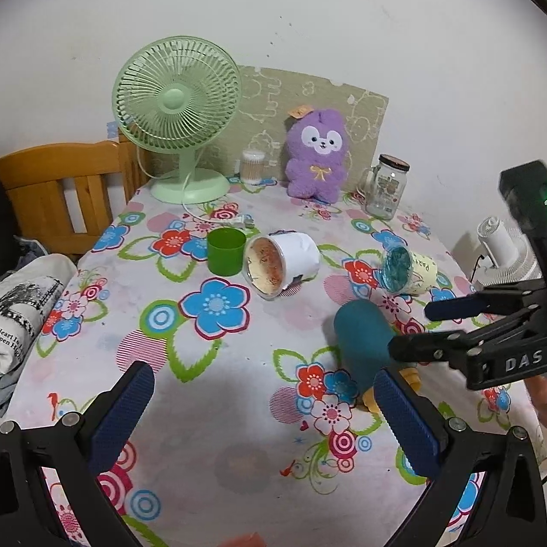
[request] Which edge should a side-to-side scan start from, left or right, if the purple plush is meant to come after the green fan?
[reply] left
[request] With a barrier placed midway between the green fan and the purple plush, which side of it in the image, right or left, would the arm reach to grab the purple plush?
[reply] right
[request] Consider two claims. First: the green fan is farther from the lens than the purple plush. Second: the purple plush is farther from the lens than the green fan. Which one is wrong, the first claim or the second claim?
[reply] the first claim
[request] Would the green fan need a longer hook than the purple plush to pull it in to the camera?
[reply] no
